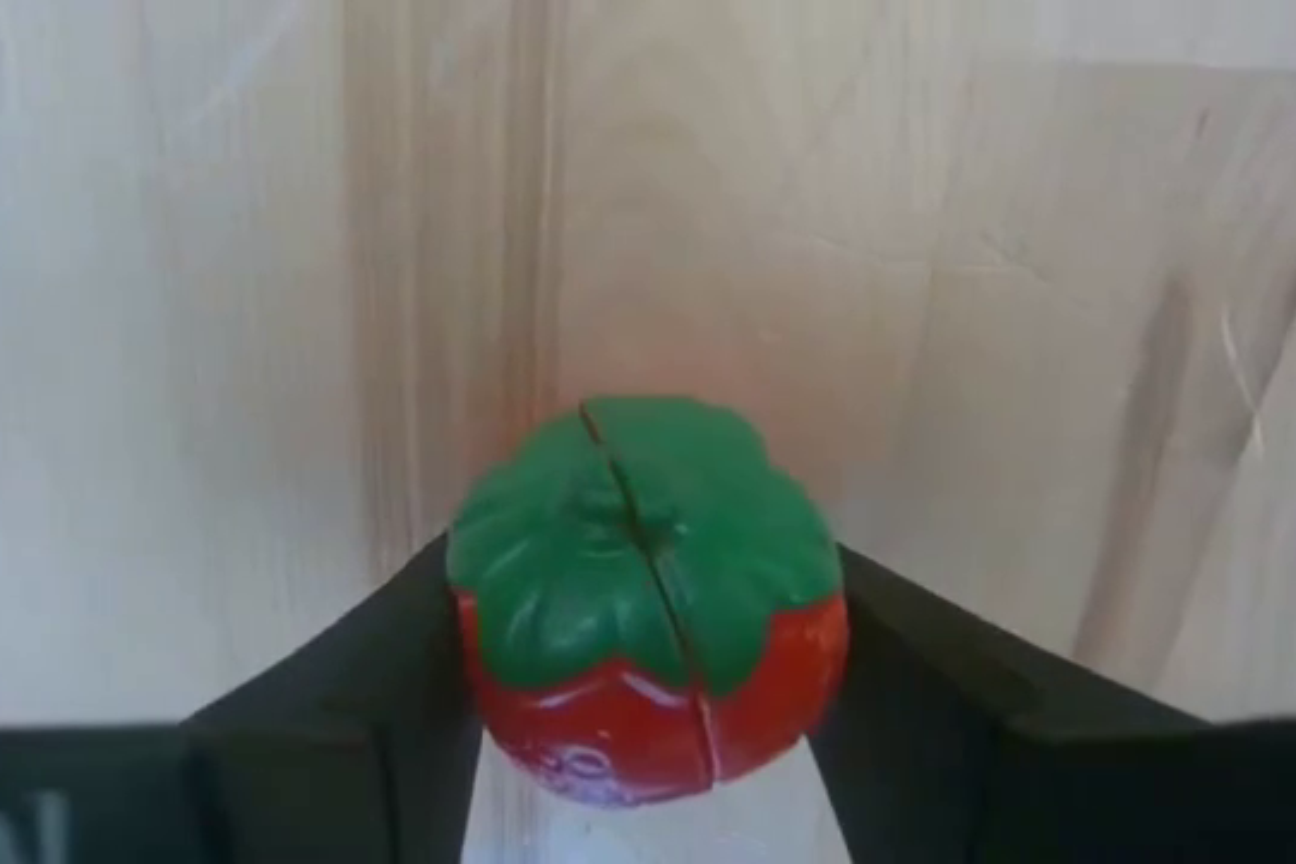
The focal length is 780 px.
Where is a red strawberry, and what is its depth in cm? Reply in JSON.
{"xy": [646, 610], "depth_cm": 6.9}
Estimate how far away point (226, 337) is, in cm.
10.3
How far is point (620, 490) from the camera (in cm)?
7.4
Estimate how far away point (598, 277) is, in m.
0.100
